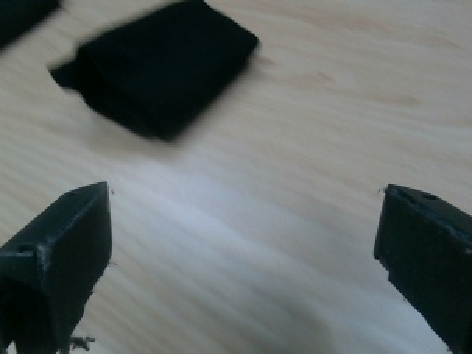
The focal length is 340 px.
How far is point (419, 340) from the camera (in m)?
0.121
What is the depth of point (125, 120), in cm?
19.0
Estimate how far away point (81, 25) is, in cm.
25.8
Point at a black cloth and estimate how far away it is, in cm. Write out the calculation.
Location: (148, 74)
Edge pixels: (124, 27), (203, 106)
Span in pixels = sqrt((203 - 124)^2 + (106 - 27)^2) = 112 px
Real span: about 6.1 cm
Depth = focal length * real span / span in pixels = 340 * 6.1 / 112 = 18.5 cm
